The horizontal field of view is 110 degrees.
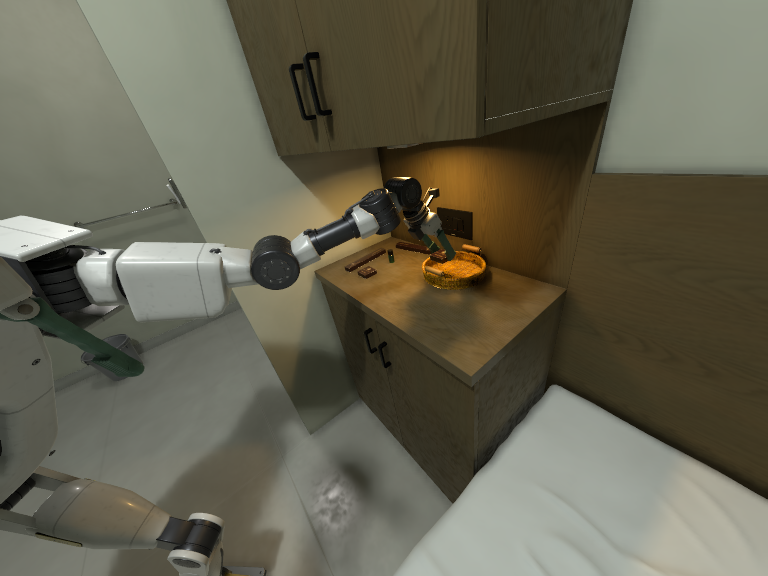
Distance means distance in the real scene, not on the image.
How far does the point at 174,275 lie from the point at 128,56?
0.576 meters

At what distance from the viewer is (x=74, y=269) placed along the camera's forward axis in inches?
19.25

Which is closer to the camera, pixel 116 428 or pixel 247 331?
pixel 116 428

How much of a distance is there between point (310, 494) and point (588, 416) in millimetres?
1135

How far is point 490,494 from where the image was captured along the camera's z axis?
26.43 inches

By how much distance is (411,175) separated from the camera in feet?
3.383

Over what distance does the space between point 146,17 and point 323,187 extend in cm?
57.6

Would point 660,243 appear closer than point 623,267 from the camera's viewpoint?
Yes

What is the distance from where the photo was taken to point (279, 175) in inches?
36.60

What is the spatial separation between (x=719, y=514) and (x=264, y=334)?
132.8cm

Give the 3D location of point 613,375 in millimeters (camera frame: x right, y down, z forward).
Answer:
(638, 243, 752)

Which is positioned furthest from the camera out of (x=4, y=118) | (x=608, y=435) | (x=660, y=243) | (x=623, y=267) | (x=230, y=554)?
(x=4, y=118)

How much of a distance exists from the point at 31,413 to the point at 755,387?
4.562ft

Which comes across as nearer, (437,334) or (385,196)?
(385,196)

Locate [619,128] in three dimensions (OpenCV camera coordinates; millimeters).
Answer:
(473, -320, 544)

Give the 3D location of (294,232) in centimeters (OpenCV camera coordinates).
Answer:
(-33.9, -21.0, 102.5)

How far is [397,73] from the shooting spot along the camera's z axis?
39.1 cm

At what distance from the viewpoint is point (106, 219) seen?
6.179 ft

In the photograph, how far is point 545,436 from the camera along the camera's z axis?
0.763 m

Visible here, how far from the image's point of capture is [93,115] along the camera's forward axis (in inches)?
68.86

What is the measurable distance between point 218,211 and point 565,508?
122.3 cm

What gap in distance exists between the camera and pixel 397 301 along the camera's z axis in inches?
32.95

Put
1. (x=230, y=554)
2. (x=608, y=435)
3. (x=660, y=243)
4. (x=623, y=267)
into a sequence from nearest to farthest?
(x=660, y=243)
(x=623, y=267)
(x=608, y=435)
(x=230, y=554)
